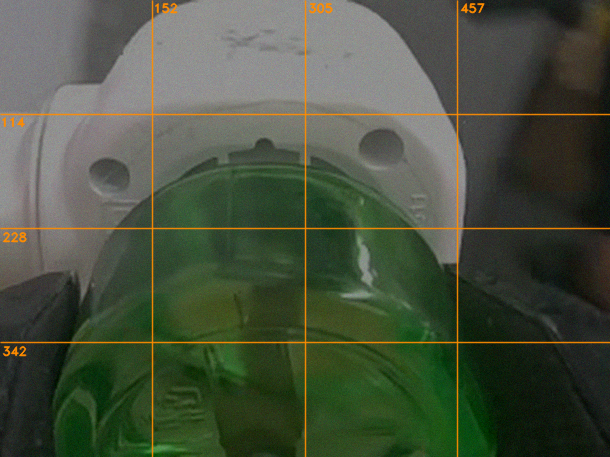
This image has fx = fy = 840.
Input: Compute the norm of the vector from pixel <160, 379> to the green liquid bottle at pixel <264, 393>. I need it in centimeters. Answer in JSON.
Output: {"value_cm": 1.0}
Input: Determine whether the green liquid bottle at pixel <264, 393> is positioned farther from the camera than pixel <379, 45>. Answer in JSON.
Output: {"value": false}
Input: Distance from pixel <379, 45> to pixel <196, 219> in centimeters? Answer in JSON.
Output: {"value_cm": 3.9}
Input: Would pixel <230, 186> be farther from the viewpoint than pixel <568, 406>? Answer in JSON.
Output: {"value": true}
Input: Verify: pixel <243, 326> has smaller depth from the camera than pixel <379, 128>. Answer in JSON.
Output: {"value": true}
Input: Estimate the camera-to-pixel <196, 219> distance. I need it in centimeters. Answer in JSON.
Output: {"value_cm": 8.9}
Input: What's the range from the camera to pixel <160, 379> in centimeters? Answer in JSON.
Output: {"value_cm": 8.1}
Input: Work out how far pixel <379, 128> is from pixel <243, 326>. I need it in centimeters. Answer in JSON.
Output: {"value_cm": 3.8}
